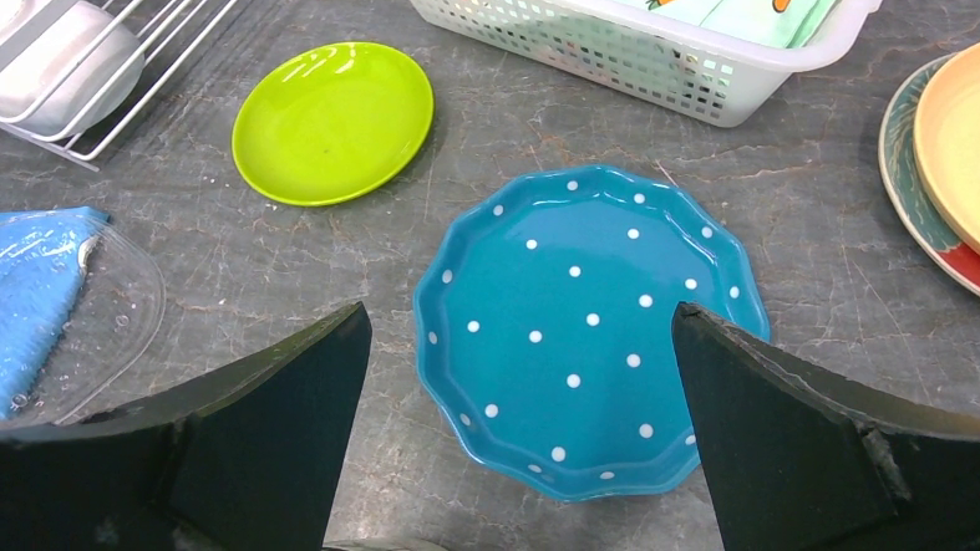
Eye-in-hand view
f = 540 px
lateral offset of the white bowl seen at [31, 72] from the gripper fingers in cm? Leave out the unit. Count left as positive. Answer: 33.2
lateral offset of the blue dotted scalloped plate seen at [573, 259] from the gripper fingers in cm? Leave out the unit. Positive means left. Answer: -3.1
Would the gripper still be short of the white bowl after advancing 60 cm in the direction it points? True or false? Answer: false
Tell me whether the jaws would still fall short of the blue dotted scalloped plate once pushed 9 cm along their axis. True or false? Answer: true
